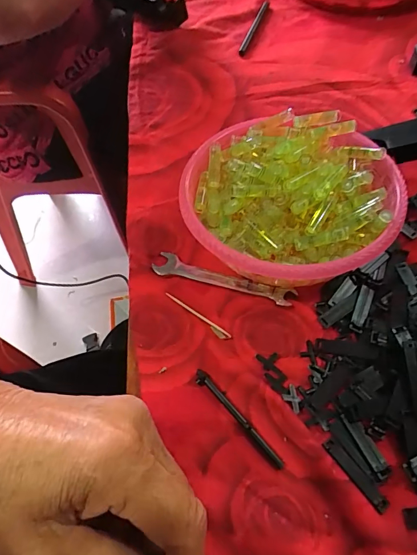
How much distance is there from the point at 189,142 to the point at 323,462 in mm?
320

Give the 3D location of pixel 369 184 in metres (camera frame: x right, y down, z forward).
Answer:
(0.128, -0.074, 0.313)

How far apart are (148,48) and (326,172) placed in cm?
34.3

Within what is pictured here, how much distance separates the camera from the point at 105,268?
942 mm

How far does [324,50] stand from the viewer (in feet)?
1.647

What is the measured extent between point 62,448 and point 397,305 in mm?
246

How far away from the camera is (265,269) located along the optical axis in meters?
0.270

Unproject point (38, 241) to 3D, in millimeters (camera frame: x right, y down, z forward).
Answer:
(-435, -91, 999)

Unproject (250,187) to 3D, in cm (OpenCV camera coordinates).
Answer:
(3.3, -7.1, 31.1)

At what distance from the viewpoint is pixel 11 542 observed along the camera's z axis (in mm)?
142

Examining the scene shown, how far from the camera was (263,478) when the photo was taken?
0.792 feet

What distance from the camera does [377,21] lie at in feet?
1.759

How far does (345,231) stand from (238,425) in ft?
0.525

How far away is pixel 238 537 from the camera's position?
22.3cm

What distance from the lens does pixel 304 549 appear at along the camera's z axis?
0.709 feet

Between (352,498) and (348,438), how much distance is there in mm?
35

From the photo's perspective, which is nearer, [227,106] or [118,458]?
[118,458]

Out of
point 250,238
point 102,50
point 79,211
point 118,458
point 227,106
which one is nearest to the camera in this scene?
point 118,458

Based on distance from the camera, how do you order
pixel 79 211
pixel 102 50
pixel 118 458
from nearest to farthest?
pixel 118 458 < pixel 102 50 < pixel 79 211

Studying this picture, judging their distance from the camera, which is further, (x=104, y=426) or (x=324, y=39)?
(x=324, y=39)

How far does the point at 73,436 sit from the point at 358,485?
0.575ft

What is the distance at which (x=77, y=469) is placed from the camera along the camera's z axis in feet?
0.475

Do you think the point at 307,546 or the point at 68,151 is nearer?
the point at 307,546
